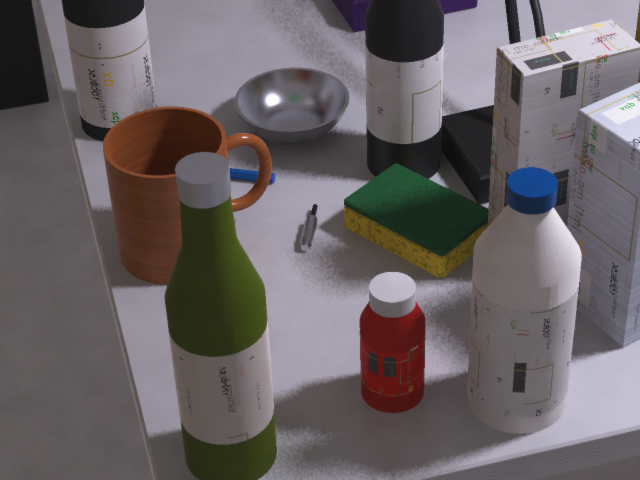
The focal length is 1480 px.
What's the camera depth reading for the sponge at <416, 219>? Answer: about 111 centimetres
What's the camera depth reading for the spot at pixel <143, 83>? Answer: about 122 centimetres
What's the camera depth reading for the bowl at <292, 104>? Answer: about 127 centimetres
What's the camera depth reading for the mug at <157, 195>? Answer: about 105 centimetres
